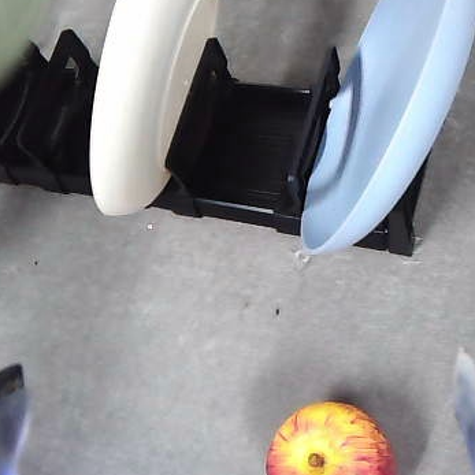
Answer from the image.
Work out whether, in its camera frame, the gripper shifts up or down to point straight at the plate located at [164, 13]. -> up
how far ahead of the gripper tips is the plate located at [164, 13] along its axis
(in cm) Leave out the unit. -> 23.8
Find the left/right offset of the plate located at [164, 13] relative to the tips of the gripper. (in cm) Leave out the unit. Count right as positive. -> -4.3
